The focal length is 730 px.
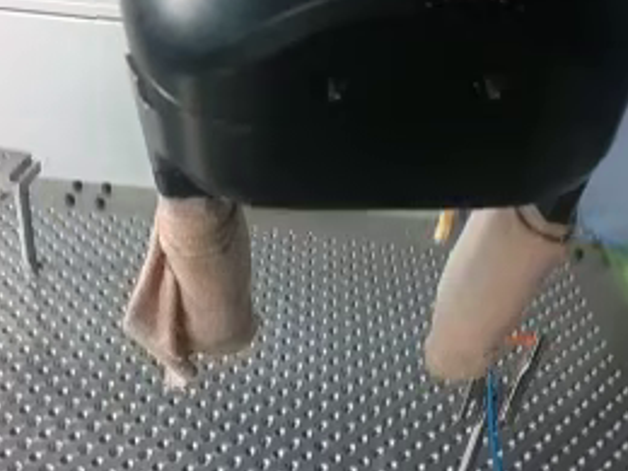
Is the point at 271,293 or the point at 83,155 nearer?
the point at 271,293

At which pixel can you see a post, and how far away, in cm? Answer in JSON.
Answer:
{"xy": [479, 435], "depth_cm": 41.6}

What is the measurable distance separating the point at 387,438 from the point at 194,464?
14.1cm

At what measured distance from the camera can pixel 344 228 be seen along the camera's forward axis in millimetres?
768

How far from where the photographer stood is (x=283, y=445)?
1.676 feet

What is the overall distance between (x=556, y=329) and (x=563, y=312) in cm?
3.0

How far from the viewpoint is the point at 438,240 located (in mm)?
764

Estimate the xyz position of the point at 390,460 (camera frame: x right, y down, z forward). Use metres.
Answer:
(0.054, 0.159, 0.511)

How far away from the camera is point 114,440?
1.630 feet

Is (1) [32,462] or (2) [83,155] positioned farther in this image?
(2) [83,155]

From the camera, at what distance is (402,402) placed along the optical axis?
56.2cm

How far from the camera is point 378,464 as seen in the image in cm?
50.7

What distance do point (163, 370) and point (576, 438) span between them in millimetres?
318

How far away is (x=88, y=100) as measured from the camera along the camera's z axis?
120.3cm

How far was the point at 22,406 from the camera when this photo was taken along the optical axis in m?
0.513

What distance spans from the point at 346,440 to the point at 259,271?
0.211 metres

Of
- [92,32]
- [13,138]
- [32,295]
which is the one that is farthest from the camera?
[13,138]

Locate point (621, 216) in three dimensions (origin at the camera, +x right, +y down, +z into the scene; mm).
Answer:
(359, -22, 865)
